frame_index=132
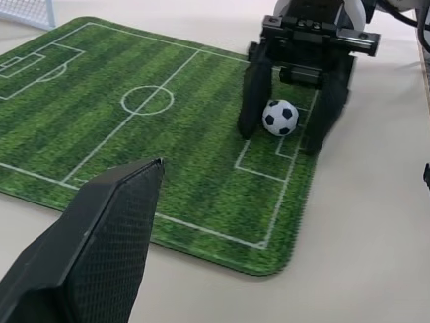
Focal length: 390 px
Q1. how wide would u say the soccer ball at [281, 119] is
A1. roughly 2.2 cm

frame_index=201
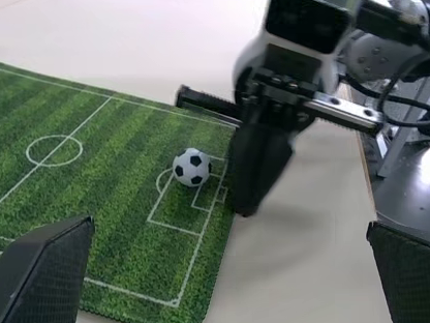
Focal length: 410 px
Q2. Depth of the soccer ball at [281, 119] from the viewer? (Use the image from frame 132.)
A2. Depth: 24.3 cm.

